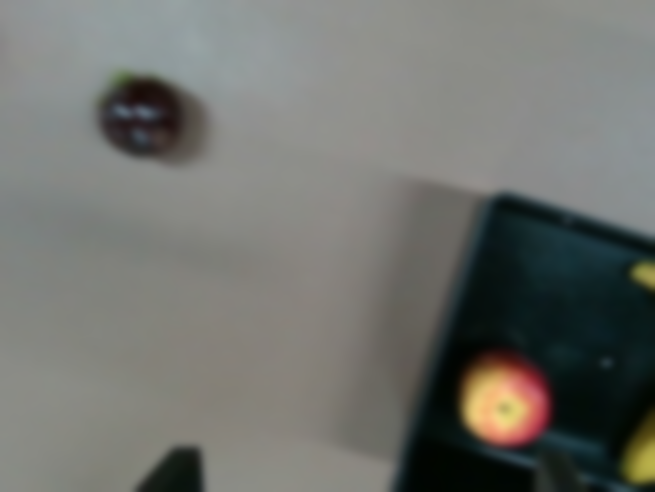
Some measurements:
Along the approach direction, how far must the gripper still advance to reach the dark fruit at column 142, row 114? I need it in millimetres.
256
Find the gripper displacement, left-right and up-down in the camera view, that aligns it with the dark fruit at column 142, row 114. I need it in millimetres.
left 180; up 150
